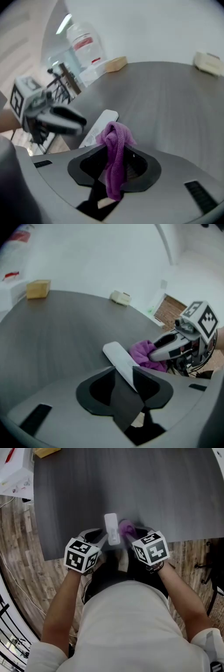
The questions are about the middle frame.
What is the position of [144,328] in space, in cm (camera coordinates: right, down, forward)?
(21.0, -4.7, 39.3)

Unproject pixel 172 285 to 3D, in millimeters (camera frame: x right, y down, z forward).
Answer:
(1341, -1206, 908)

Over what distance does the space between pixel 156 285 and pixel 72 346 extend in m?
1.68

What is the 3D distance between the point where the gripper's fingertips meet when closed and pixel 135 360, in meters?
0.05

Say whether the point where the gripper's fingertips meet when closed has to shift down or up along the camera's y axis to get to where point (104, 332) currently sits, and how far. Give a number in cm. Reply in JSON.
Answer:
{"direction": "up", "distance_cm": 6.2}

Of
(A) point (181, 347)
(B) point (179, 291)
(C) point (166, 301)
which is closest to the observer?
(A) point (181, 347)

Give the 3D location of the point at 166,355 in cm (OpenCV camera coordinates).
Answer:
(11.4, 4.3, 11.0)

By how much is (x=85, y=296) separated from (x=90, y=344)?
0.49 metres

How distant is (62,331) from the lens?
162 mm

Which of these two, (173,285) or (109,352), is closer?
(109,352)

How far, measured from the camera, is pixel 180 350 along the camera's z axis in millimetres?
90

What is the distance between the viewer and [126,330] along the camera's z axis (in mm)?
287

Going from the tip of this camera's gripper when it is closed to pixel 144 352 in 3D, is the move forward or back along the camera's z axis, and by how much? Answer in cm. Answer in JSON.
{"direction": "forward", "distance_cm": 3.5}

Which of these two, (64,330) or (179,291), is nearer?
(64,330)

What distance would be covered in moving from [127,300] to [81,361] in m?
0.77

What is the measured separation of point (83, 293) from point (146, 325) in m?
0.64

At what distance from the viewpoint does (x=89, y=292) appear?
58.0cm

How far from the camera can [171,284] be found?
0.91m

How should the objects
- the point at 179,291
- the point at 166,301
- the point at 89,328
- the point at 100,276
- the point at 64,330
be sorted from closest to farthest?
the point at 64,330, the point at 89,328, the point at 100,276, the point at 179,291, the point at 166,301

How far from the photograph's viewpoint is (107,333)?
22.0 cm

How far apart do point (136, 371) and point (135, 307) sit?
122.6 centimetres

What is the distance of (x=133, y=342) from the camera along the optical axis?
0.754 feet

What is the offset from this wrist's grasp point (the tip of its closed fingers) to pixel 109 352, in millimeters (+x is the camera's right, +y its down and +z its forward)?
(-32, -14, 37)

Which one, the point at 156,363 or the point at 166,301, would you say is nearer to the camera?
the point at 156,363

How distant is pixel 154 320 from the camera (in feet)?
3.04

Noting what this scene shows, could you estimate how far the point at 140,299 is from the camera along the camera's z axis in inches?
40.05

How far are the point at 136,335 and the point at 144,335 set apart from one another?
0.186 feet
